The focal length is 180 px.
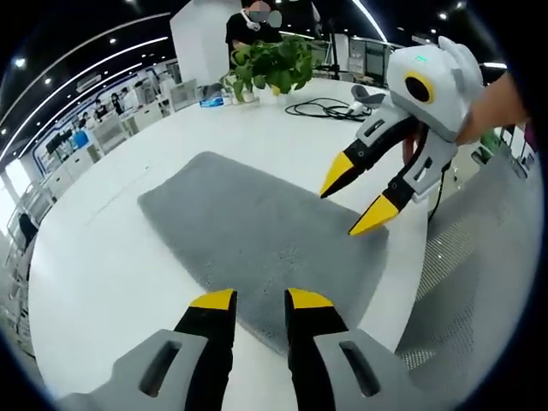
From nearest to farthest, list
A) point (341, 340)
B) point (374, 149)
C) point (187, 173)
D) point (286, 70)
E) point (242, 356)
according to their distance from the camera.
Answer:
1. point (341, 340)
2. point (242, 356)
3. point (374, 149)
4. point (187, 173)
5. point (286, 70)

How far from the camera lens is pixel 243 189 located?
28.9 cm

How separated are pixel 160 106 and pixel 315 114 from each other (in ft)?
8.262

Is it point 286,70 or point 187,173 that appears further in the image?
point 286,70

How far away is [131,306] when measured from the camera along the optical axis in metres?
0.160

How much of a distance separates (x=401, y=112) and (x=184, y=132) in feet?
2.062

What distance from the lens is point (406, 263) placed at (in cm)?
17.0

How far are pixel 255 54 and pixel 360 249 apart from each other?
678 mm

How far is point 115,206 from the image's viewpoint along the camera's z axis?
310mm

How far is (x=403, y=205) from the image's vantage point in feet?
0.417

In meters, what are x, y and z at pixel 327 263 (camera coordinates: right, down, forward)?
(0.066, 0.061, 0.190)

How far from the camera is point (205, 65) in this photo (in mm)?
2110

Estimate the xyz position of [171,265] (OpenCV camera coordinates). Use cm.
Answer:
(-12.5, 7.4, 20.3)

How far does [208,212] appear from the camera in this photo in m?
0.261

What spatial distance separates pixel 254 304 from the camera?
0.166 m

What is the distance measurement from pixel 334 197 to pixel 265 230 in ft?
0.377

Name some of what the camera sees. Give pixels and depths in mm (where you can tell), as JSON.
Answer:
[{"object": "grey towel", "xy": [257, 223], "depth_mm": 240}, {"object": "person", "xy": [253, 21]}, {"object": "white round table", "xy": [111, 257]}, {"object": "potted plant", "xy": [270, 64], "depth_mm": 486}, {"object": "grey mesh chair", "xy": [479, 265]}]

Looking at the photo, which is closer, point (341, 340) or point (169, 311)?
point (341, 340)
